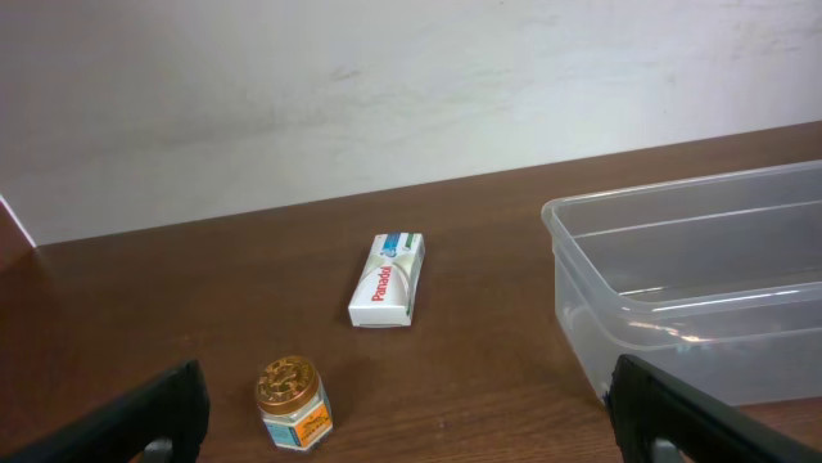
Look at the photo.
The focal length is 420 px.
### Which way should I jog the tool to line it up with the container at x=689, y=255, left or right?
Confirmed: right.

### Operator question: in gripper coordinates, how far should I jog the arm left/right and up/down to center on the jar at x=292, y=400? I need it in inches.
The sideways and vertical offset from the gripper's axis to the jar at x=292, y=400 is 2.8 in to the left and 5.0 in down.

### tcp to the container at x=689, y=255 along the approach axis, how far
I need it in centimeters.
22.7 cm from the fingertips.

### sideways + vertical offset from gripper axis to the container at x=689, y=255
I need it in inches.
It's 9.0 in to the right and 3.7 in down in the gripper's frame.

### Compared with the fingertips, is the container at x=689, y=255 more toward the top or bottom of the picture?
The container at x=689, y=255 is closer to the top edge than the fingertips.

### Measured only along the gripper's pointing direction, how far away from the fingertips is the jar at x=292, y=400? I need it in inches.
Still 4.2 in.

